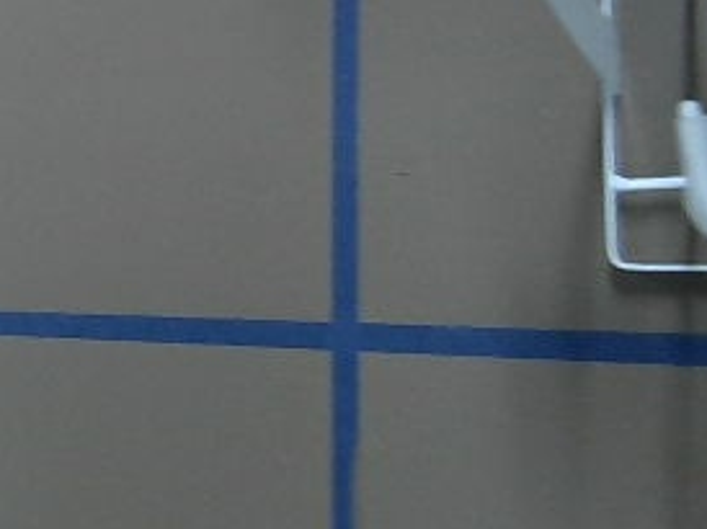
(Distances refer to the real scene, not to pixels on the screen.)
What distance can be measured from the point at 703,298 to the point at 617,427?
0.158 ft

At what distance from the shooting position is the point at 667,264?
0.39 m

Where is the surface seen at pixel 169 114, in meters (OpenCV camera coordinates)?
(-0.070, -0.057, 0.446)

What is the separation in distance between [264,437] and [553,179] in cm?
13.5

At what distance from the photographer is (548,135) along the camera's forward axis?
40.3 centimetres

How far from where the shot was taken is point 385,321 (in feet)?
1.38

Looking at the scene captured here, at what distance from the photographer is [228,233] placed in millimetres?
438

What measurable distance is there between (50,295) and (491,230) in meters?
0.17

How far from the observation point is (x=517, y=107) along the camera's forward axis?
40.6cm

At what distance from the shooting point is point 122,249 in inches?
17.78

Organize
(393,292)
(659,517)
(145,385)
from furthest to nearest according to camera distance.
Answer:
(145,385) → (393,292) → (659,517)

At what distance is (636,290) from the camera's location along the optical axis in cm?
39.4

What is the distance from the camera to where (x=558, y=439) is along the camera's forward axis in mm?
401

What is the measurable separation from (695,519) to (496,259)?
98 mm

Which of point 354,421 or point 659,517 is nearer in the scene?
point 659,517

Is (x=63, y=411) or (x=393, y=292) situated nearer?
(x=393, y=292)

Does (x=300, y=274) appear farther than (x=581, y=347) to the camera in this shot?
Yes

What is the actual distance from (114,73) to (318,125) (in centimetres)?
8.8

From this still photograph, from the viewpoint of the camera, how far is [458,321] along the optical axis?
0.41 meters

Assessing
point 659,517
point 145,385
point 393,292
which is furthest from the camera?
point 145,385

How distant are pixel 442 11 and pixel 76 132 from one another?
0.15 m

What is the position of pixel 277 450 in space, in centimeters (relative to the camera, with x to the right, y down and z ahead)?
(-2.7, 6.6, 43.1)

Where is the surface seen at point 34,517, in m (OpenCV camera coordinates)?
(-0.124, 0.099, 0.462)
